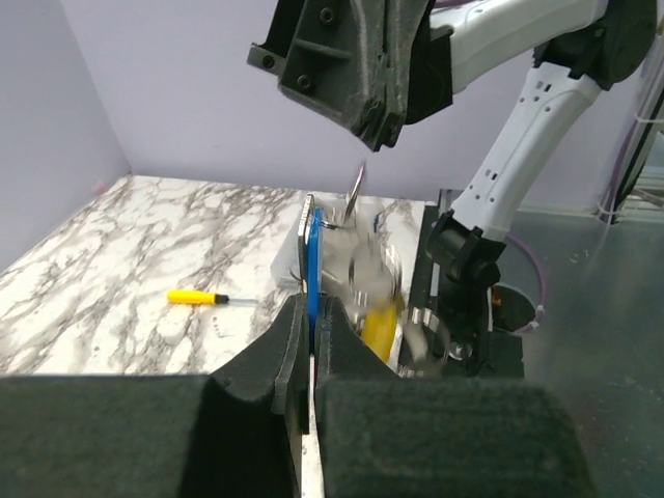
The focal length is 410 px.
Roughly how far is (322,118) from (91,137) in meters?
0.51

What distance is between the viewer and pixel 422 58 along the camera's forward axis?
28.2cm

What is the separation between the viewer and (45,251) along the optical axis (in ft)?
2.48

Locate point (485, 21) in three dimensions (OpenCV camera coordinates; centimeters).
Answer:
(11.6, -18.1, 31.3)

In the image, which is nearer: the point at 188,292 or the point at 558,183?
the point at 188,292

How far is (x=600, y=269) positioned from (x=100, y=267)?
2.750ft

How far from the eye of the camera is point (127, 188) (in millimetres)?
919

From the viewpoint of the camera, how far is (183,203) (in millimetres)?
854

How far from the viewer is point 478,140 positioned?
74.8 cm

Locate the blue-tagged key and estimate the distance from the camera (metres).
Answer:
(309, 260), 0.127 metres

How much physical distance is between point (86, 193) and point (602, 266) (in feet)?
3.30

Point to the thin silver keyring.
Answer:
(356, 192)

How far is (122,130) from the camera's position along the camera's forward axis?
0.92 meters

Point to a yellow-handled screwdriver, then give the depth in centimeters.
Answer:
(194, 298), 62.0 centimeters

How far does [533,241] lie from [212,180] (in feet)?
2.29

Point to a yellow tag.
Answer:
(381, 324)

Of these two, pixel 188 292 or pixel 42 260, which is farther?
pixel 42 260

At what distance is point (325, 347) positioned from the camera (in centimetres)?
9.4

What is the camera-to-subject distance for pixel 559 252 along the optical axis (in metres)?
0.67

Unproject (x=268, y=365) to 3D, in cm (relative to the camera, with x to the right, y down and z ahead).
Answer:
(-1.4, 2.3, 8.2)

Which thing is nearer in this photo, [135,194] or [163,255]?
[163,255]
